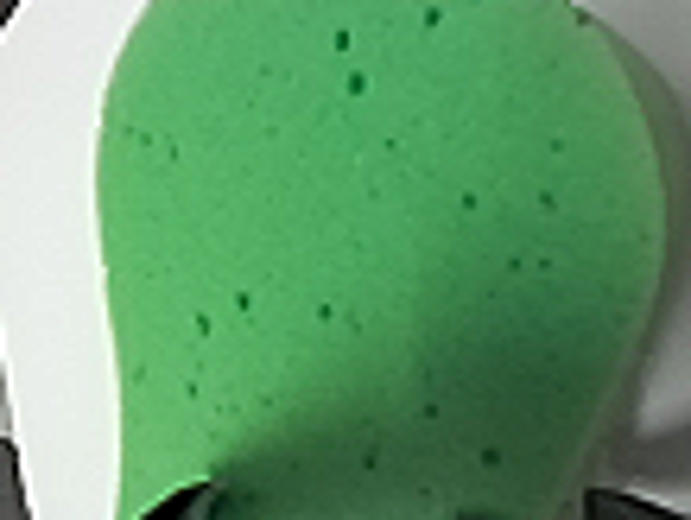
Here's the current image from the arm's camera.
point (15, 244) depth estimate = 30.4 cm
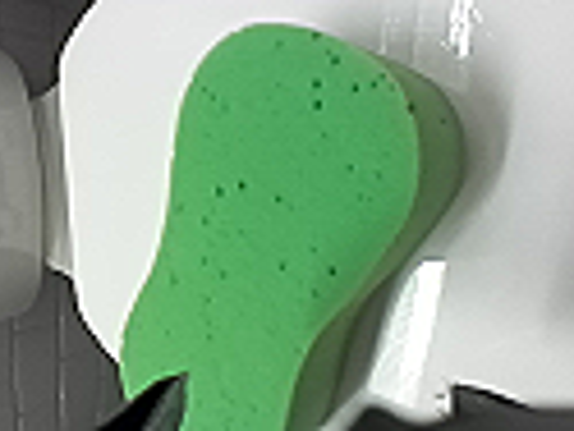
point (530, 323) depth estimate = 17.4 cm
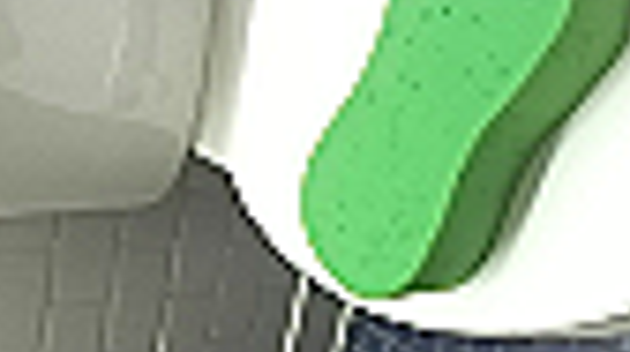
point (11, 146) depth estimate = 57.3 cm
